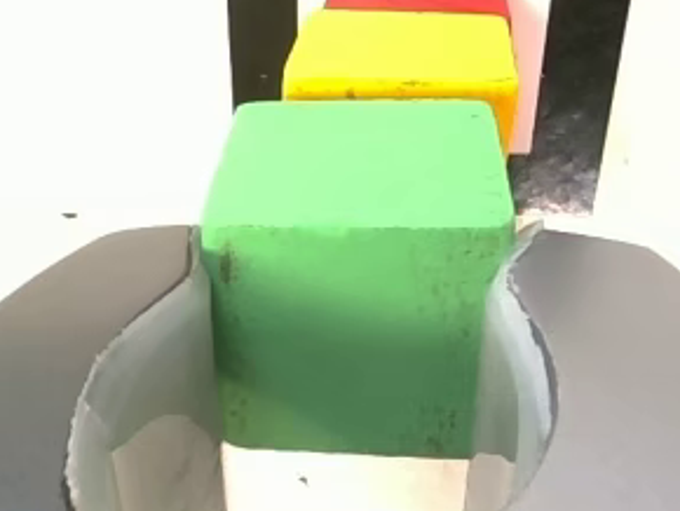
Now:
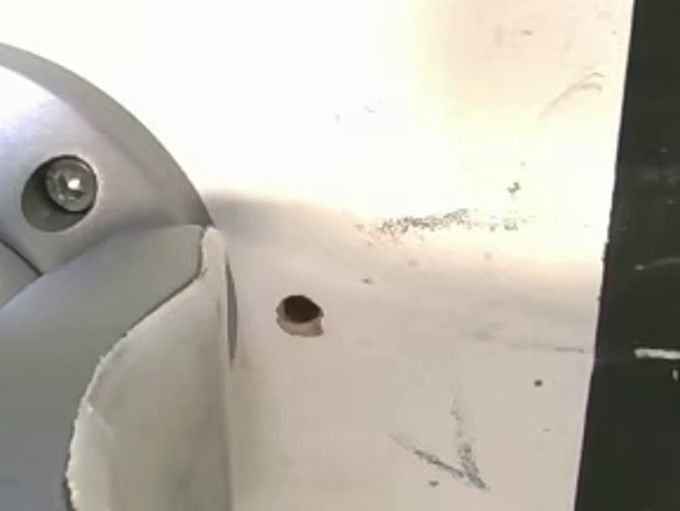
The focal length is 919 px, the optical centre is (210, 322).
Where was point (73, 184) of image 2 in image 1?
out of view
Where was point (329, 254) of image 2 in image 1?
out of view
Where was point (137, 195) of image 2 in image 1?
out of view
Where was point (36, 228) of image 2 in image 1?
out of view
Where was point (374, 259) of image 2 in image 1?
out of view
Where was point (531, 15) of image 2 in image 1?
out of view
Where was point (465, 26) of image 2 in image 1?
out of view
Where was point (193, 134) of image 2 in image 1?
out of view
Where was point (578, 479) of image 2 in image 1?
out of view
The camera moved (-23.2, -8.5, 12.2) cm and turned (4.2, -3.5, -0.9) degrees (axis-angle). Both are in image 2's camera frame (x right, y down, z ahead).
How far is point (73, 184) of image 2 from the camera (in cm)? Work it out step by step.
In image 1: out of view, so can't triangulate
Depth by eye ≈ 15.6 cm
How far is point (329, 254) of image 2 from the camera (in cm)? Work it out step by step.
In image 1: out of view, so can't triangulate
Depth by eye ≈ 16.4 cm
